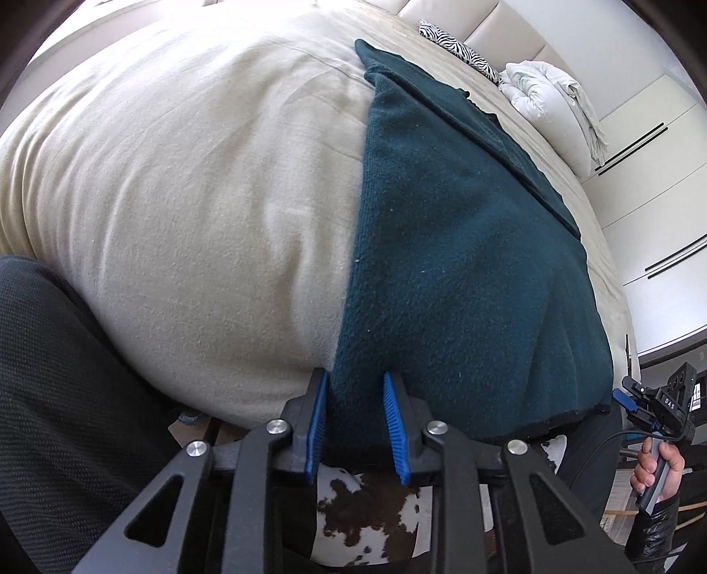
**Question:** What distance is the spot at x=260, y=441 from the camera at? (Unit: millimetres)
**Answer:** 66

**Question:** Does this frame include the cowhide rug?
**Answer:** yes

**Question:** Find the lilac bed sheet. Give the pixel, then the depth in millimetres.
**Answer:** not in frame

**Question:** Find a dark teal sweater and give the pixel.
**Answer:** x=451, y=247

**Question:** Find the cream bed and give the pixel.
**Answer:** x=198, y=185

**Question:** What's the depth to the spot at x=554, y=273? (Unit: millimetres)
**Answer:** 219

